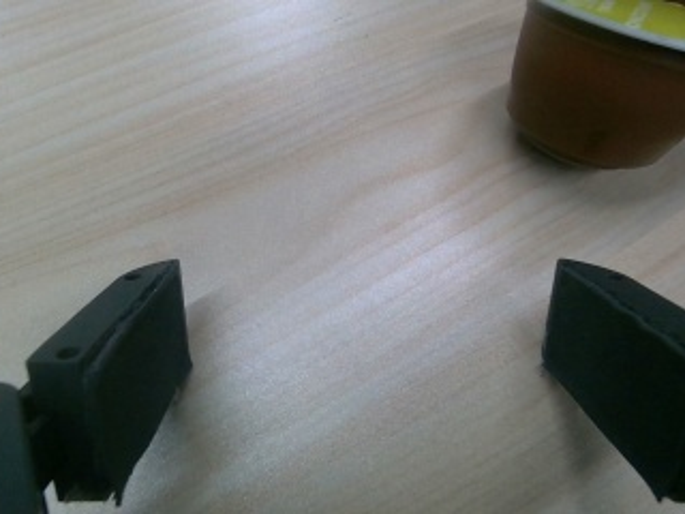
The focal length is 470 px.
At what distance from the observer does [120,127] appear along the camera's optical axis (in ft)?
0.429

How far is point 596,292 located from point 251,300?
0.236 ft

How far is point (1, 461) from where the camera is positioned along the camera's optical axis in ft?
0.154

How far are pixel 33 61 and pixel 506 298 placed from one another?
15.6 cm

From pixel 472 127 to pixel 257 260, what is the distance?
71mm

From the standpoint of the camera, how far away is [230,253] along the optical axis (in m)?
0.116

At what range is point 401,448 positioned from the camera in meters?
0.099

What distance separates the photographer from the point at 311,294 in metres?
0.112

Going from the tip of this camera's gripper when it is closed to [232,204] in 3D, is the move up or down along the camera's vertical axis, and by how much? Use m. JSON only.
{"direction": "up", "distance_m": 0.021}

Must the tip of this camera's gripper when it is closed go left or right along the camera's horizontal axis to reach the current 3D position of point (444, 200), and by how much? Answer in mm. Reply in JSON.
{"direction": "right", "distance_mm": 23}

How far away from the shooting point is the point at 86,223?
0.387 ft

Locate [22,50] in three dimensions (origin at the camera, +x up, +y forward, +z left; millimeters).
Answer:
(65, 141, 101)

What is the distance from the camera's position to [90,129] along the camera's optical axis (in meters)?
0.130

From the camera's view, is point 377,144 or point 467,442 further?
point 377,144

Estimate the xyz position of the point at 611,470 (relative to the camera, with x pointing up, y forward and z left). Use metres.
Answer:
(-0.044, 0.099, -0.056)

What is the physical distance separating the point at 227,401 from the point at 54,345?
0.157 feet

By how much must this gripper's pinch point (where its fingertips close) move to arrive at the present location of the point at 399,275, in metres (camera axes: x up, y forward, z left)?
(0.003, 0.001, -0.010)

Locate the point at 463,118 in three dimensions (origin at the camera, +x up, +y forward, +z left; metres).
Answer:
(0.040, 0.135, -0.034)

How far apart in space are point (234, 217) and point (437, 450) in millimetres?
74

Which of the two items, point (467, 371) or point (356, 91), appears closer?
point (467, 371)

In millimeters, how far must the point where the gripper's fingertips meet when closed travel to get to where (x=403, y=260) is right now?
13

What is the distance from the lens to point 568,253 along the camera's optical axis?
0.119 metres

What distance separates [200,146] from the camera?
0.129 m

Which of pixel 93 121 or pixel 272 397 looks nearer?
pixel 272 397
